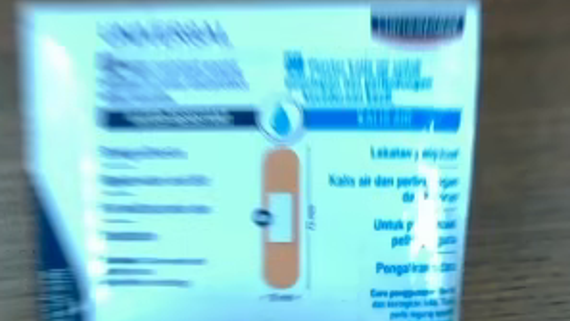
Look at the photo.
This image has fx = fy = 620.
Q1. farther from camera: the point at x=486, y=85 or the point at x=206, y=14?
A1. The point at x=486, y=85.

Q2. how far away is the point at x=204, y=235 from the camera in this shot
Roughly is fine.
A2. 4 inches.

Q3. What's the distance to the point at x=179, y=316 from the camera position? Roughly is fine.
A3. 4 inches.

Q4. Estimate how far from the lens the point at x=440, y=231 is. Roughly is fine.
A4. 4 inches.

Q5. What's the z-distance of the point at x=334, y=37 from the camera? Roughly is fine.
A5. 4 inches.

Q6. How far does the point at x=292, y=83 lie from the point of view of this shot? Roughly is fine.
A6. 4 inches.

